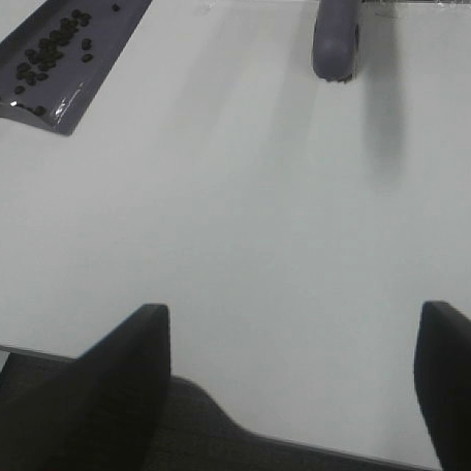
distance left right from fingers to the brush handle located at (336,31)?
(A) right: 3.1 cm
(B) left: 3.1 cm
A
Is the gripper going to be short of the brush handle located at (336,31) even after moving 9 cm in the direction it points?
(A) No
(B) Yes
B
